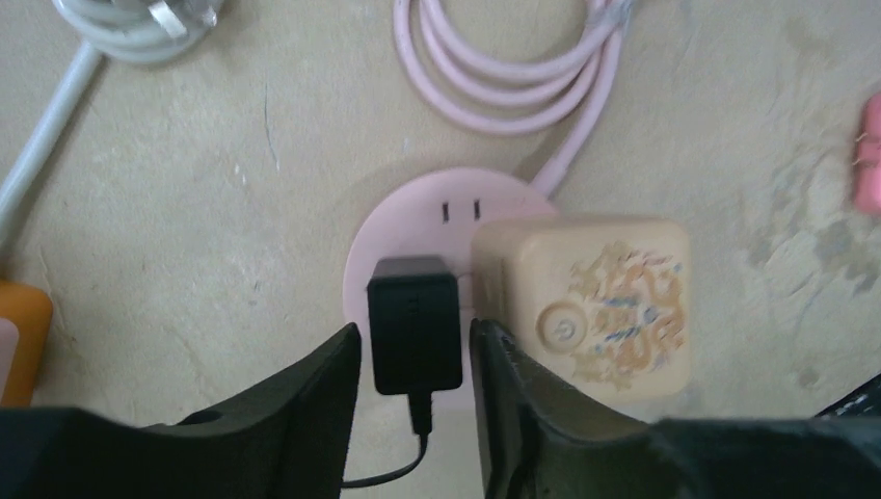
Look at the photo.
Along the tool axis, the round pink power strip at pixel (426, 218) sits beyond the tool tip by 5.9 centimetres.
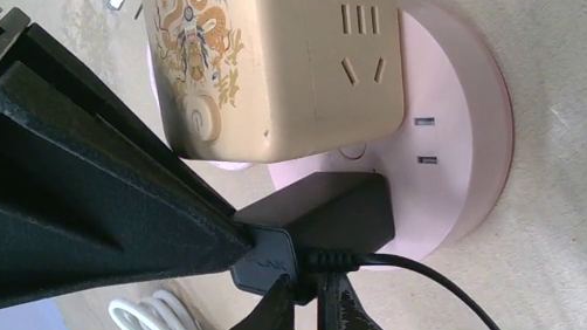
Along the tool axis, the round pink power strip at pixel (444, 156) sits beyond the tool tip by 3.5 centimetres.
